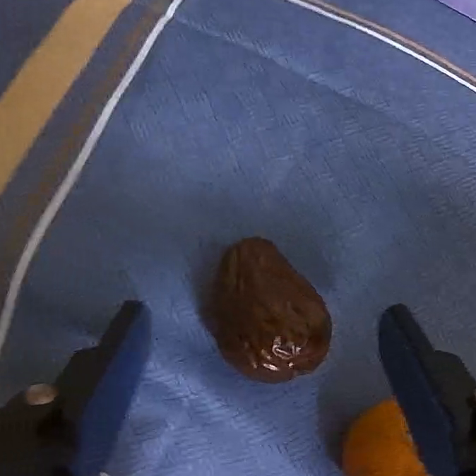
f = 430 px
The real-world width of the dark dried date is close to 4.3 centimetres.
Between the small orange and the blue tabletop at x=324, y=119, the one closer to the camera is the small orange.
